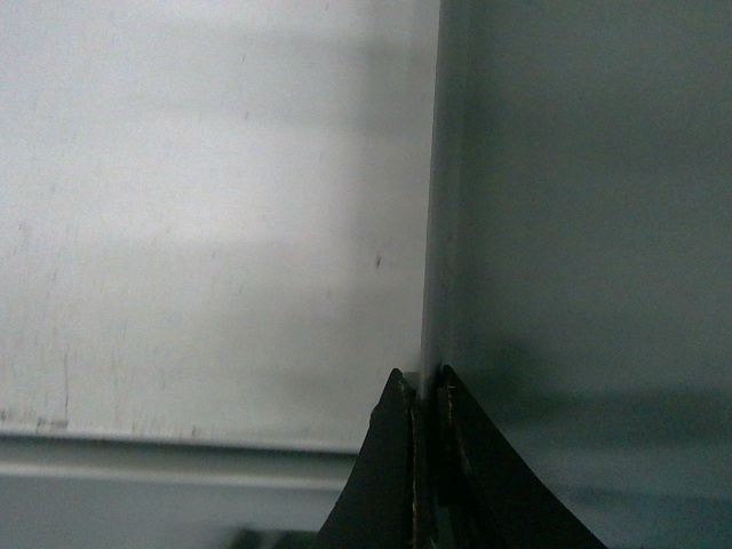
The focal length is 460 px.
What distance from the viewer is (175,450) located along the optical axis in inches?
3.94

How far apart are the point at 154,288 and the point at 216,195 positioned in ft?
0.081

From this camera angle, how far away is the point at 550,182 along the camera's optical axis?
104 millimetres

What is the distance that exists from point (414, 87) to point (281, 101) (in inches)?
1.20

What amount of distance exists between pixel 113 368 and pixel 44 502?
0.034 m

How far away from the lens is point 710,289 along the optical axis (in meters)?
0.104

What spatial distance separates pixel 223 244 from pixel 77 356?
39 millimetres

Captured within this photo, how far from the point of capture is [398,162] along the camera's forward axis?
0.105 meters

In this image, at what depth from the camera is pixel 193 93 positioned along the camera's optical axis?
4.07 inches

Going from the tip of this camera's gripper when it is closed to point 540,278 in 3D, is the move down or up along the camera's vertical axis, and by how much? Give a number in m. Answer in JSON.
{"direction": "up", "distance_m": 0.024}

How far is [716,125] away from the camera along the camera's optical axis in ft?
0.350

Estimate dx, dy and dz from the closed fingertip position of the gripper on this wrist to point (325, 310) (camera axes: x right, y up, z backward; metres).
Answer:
(-0.020, 0.017, -0.001)

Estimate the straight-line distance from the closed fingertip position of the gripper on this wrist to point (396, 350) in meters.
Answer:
0.009

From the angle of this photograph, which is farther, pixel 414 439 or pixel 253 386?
pixel 253 386

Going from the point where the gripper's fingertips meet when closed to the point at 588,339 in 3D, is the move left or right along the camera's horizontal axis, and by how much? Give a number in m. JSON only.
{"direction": "right", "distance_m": 0.038}

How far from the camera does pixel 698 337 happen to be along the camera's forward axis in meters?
0.102

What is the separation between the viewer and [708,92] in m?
0.107

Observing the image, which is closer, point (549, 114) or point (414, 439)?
point (414, 439)

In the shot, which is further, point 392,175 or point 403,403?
point 392,175

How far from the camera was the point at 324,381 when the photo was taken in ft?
0.326

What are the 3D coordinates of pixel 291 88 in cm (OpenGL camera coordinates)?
(-1.9, 4.4, -10.4)

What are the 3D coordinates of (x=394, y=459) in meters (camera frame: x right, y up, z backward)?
(0.003, -0.027, -0.070)

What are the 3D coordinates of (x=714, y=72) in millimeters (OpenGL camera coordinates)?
(80, 50, -108)

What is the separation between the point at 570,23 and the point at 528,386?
0.084 m

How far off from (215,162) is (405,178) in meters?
0.043
